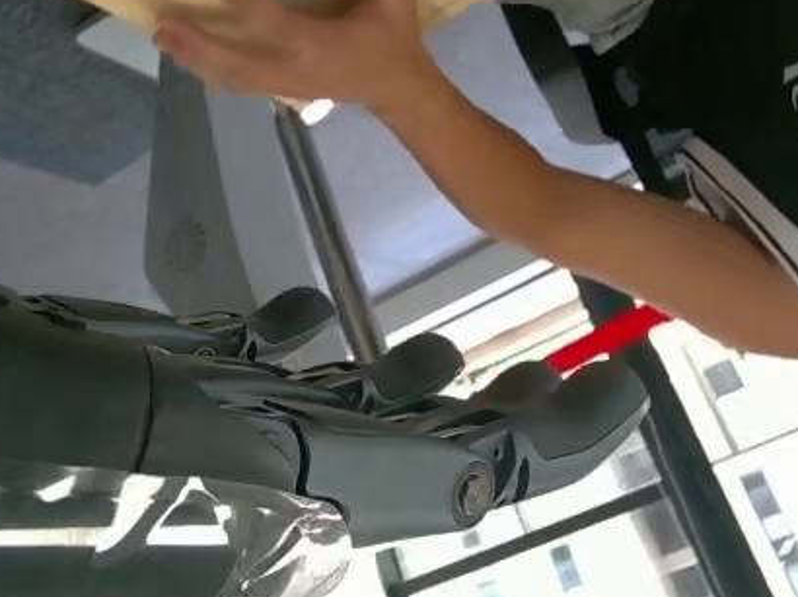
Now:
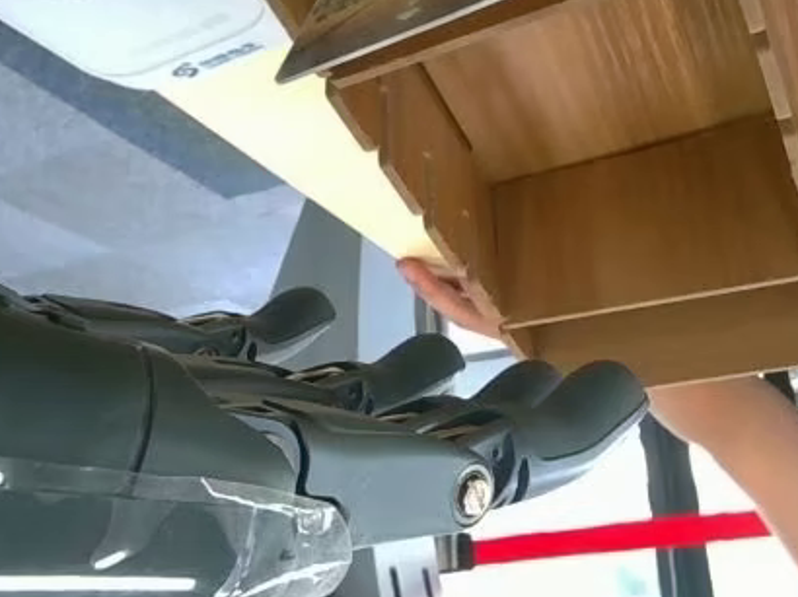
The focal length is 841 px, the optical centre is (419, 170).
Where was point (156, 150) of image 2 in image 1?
[7, 139]
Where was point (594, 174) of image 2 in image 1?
out of view
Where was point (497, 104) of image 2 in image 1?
out of view
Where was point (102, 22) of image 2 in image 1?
out of view
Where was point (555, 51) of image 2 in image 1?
out of view
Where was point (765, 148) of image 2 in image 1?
out of view
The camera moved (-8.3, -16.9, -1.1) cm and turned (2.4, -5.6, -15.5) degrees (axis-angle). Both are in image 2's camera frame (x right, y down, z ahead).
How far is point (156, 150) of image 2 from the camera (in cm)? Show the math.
Same point in image 1: (7, 139)
Lens distortion: small
Without the rotation = (7, 139) rotated by (-2.4, 5.6, 15.5) degrees = (122, 81)
Disparity in y = 81 - 150 = -69 px
Pixels from centre = 81 - 170 = -89 px
Depth = (focal length · move down - pixels from centre · move ahead) / disparity = (841 · (-16.9) - (-89) · (-1.1)) / (-69) = (-14212.9 - 97.9) / (-69) = -14310.8 / (-69) = 207.4 cm
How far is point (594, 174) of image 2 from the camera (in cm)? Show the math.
Same point in image 1: out of view, so can't triangulate
Estimated depth ≈ 27.1 cm
